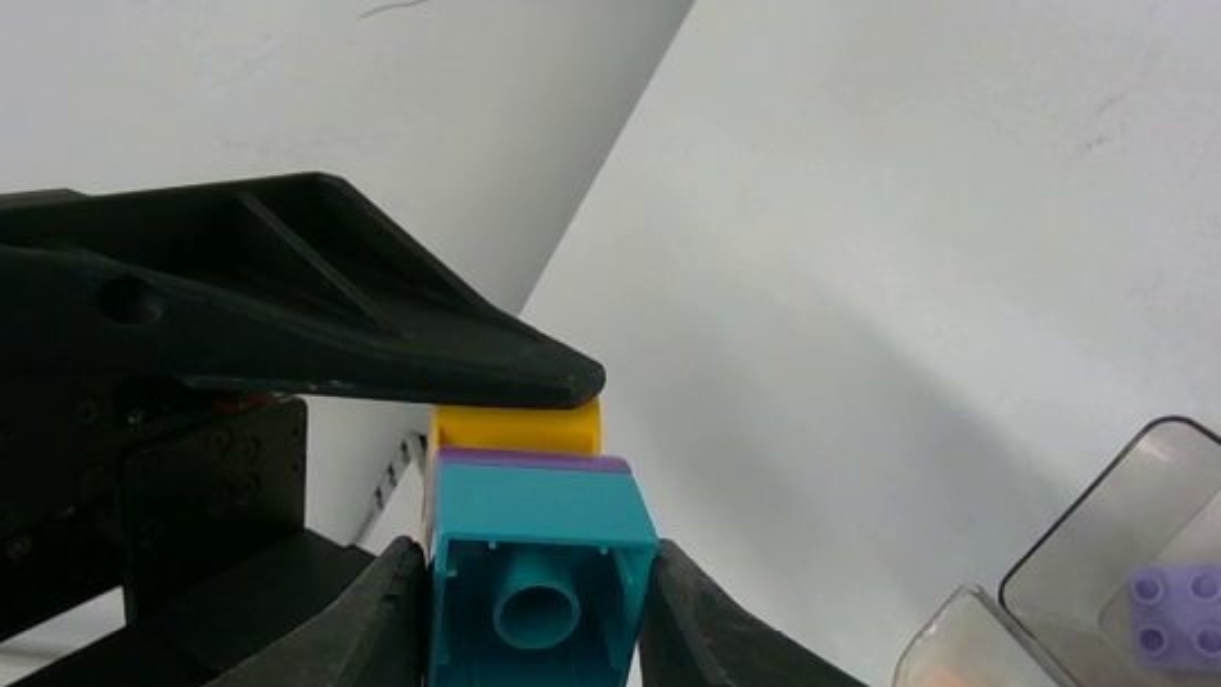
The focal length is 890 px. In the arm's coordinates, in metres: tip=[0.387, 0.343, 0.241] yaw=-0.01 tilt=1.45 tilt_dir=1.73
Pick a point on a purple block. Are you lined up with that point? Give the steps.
Purple block: at (1195, 611)
Where the gripper would land if lowered straight down: (535, 559)
Offset right in the image ≈ 0.017 m
Offset up in the image ≈ 0.027 m (as if seen from straight overhead; perspective puts the point's pixel below the landing spot)
Image right, in the arm's axes = (cos(yaw), sin(yaw)) = (cos(-0.01), sin(-0.01)) = (1.000, -0.010)
Image up, in the arm's axes = (-sin(yaw), cos(yaw)) = (0.010, 1.000)
Move = offset right × image right + offset up × image up = 0.017 × (1.000, -0.010) + 0.027 × (0.010, 1.000) = (0.017, 0.027) m
Goal = tip + move = (0.387, 0.343) + (0.017, 0.027) = (0.404, 0.370) m
Length of the move = √(0.017² + 0.027²) = 0.032 m
Lined up (within 0.02 m)? 0.032 ≥ 0.02, so no
